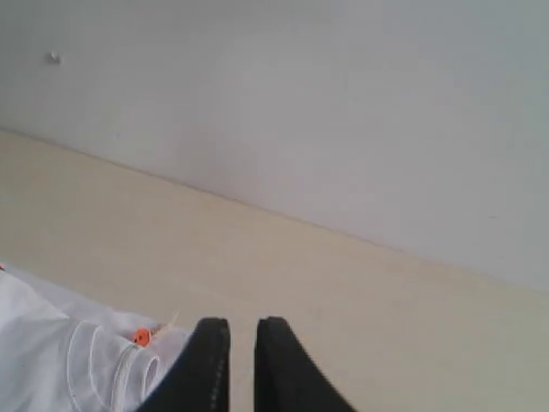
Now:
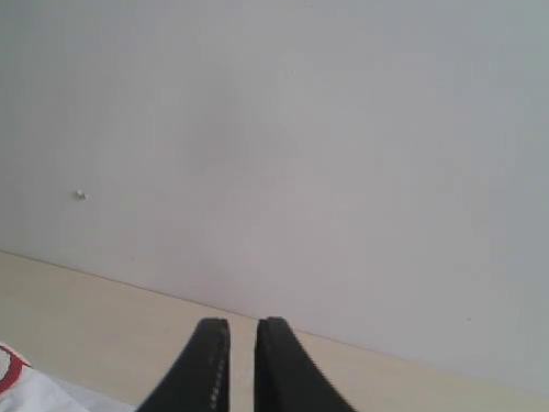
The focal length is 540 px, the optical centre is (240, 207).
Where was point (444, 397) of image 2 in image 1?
[453, 300]
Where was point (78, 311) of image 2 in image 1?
[60, 196]
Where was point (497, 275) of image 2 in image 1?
[535, 174]
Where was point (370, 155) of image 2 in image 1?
[400, 24]
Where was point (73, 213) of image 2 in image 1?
[48, 84]
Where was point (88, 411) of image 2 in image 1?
[65, 315]
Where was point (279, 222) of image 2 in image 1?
[284, 104]
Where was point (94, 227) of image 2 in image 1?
[74, 101]
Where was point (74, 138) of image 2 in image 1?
out of view
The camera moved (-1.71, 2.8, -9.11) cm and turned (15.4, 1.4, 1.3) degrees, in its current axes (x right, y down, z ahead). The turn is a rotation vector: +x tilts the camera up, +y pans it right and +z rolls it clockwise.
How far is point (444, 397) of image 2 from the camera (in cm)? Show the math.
Match in image 1: (453, 300)
Lens distortion: small
Corrected for the turn = (453, 300) rotated by (-15.4, -1.4, -1.3) degrees = (459, 454)
Disparity in y = 454 − 397 = 57 px
Pixels from centre = 454 − 207 = 247 px
Depth = (focal length × move down − pixels from centre × move ahead) ÷ disparity = (540 × 2.8 − 247 × (-9.11)) ÷ 57 = (1512 − (-2250.17)) ÷ 57 = 3762.17 ÷ 57 = 66.0 cm
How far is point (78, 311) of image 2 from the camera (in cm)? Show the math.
Match in image 1: (60, 196)
Lens distortion: small
Corrected for the turn = (60, 196) rotated by (-15.4, -1.4, -1.3) degrees = (40, 349)
Disparity in x = 40 − 78 = -38 px
Pixels from centre = 40 − 240 = -200 px
Depth = (focal length × move right − pixels from centre × move ahead) ÷ disparity = (540 × (-1.71) − (-200) × (-9.11)) ÷ (-38) = (-923.4 − 1822) ÷ (-38) = -2745.4 ÷ (-38) = 72.2 cm
